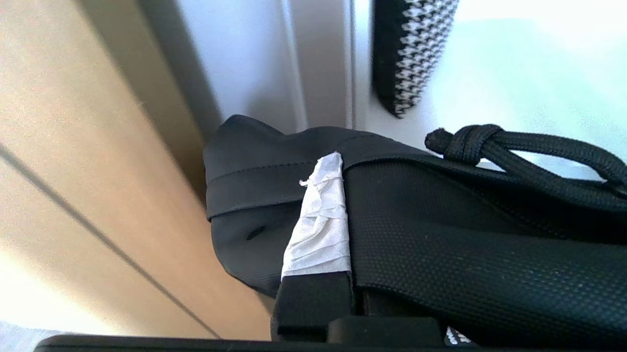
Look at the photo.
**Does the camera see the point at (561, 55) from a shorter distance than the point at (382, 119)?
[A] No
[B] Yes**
[A]

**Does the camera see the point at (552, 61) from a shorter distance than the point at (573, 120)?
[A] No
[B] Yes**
[A]

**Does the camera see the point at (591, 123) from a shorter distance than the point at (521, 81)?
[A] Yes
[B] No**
[A]

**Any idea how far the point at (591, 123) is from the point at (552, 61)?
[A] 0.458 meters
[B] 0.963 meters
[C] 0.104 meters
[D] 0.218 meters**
[D]

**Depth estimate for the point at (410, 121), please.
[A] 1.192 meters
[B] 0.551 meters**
[B]

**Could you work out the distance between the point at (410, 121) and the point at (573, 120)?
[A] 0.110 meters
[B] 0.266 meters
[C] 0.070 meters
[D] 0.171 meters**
[B]

